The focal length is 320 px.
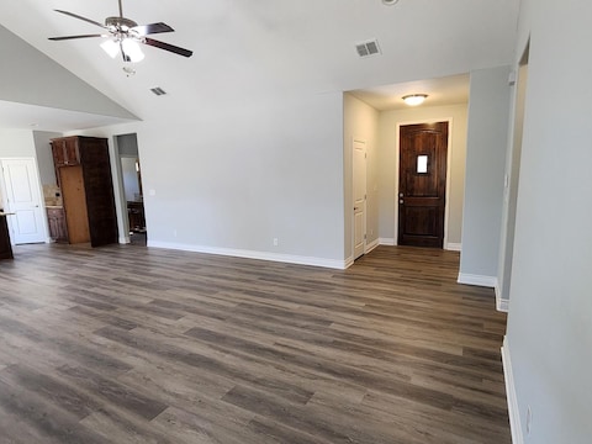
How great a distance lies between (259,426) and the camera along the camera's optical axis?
79.3 inches

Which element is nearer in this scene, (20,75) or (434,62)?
(434,62)

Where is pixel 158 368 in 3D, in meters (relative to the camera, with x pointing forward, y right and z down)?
(2.69, -1.12, 1.20)

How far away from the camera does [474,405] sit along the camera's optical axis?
2.04 meters

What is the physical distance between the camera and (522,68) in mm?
2762

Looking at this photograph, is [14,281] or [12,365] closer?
[12,365]

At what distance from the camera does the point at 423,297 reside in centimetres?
382

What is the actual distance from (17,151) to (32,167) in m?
0.45

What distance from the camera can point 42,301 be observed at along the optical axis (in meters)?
4.30

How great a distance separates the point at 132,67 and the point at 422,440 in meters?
6.01

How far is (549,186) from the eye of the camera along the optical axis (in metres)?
1.30

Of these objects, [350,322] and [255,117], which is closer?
[350,322]

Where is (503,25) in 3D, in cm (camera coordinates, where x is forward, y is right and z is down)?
(312, 213, -201)

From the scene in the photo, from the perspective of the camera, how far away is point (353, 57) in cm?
401

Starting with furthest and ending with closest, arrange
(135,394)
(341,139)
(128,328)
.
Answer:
(341,139) > (128,328) > (135,394)

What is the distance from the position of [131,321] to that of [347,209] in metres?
3.30

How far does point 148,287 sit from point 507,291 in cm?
456

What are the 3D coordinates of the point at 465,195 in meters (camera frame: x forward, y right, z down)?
(4.18, 2.31, -0.36)

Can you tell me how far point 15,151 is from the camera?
800cm

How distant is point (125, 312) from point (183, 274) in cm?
143

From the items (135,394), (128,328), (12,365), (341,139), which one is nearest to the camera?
(135,394)

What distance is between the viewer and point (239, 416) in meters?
2.11

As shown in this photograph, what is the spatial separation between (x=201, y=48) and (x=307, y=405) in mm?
4491
